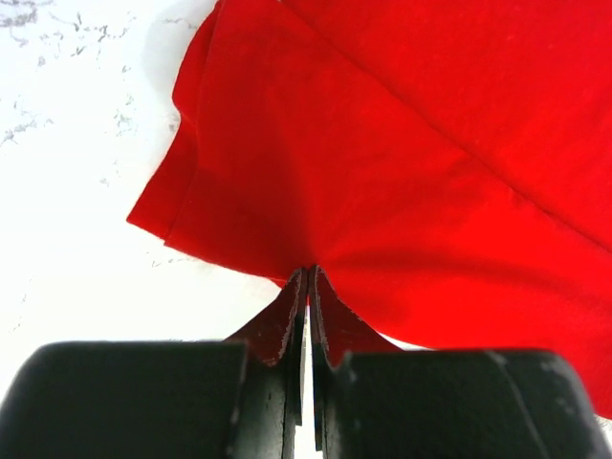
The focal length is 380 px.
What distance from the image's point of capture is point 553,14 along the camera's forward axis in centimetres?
18.1

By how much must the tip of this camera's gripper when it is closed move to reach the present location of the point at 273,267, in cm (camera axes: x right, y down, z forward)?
(-1.5, -0.3, 1.6)

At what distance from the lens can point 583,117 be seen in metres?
0.200

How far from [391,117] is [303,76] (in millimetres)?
45

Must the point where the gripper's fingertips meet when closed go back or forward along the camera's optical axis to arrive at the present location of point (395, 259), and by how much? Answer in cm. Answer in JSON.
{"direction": "forward", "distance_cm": 3.6}

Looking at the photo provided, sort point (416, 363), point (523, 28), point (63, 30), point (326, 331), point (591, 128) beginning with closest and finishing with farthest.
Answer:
point (416, 363)
point (326, 331)
point (63, 30)
point (523, 28)
point (591, 128)

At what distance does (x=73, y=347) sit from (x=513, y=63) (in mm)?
212

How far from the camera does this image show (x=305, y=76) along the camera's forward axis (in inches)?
6.07

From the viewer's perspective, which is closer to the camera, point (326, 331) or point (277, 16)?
point (326, 331)

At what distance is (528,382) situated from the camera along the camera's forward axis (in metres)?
0.032

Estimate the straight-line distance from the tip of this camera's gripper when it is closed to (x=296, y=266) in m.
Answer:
0.018

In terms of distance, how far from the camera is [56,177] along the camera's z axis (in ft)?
0.451

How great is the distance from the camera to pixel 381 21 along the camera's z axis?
6.16 inches

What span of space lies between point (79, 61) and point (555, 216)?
23.9 centimetres

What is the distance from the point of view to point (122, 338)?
0.166 metres

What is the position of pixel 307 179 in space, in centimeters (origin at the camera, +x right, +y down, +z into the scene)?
(-0.2, -2.2, 16.3)

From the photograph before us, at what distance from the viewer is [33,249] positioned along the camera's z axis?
14.3cm

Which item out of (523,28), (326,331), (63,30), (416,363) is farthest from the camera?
(523,28)

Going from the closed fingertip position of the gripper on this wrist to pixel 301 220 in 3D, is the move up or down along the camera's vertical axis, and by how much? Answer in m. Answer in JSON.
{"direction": "up", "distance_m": 0.023}

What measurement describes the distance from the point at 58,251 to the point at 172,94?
76 millimetres

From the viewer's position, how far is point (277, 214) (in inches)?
6.31

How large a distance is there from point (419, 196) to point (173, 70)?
12.2 centimetres

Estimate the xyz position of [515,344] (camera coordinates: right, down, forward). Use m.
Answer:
(0.124, 0.069, 0.225)

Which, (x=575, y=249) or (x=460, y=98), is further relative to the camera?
(x=575, y=249)

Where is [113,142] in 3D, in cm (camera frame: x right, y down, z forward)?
(-7.5, -3.4, 14.0)

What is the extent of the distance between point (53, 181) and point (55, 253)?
29 millimetres

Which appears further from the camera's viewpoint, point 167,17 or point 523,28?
point 523,28
